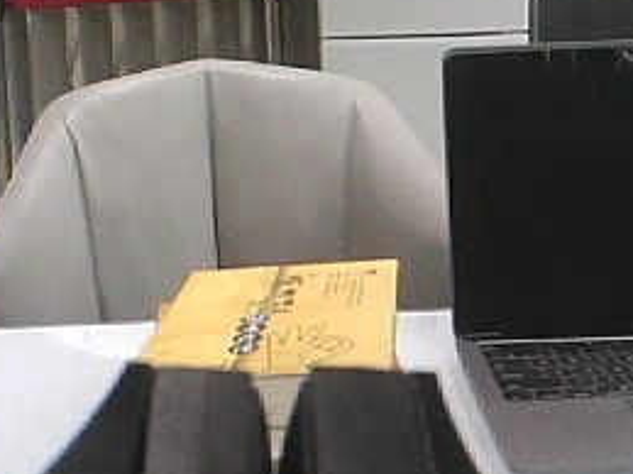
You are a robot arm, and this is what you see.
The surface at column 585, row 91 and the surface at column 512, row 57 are 5.6 centimeters apart.
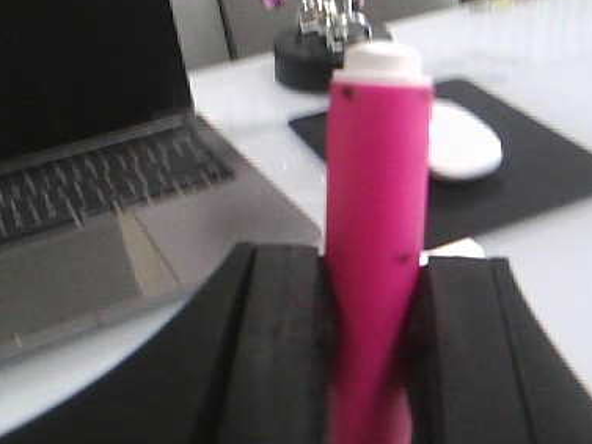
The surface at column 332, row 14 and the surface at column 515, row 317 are 56.2 centimeters apart.
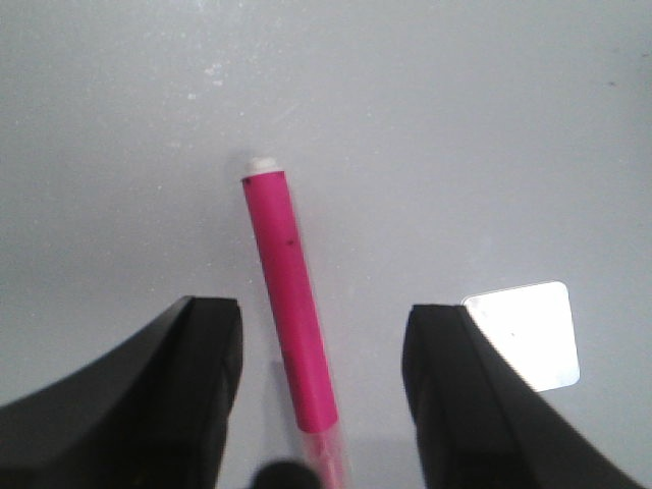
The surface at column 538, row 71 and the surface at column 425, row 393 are 14.4 centimeters apart.
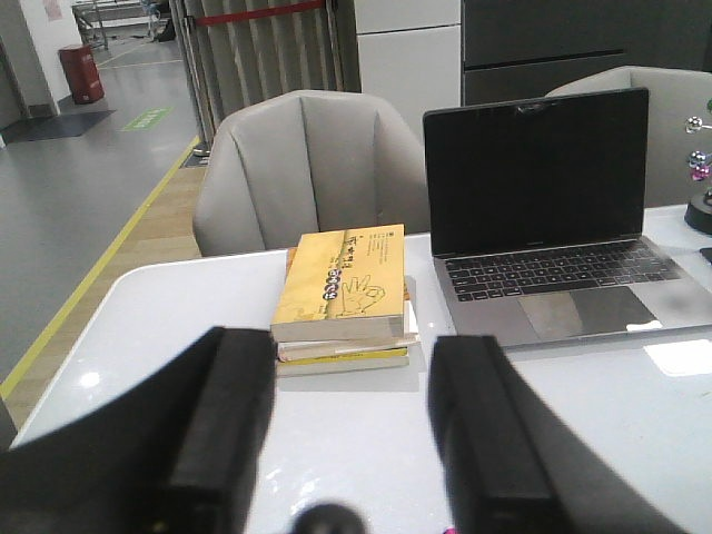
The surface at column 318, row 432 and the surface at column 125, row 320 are 34.5 centimeters apart.
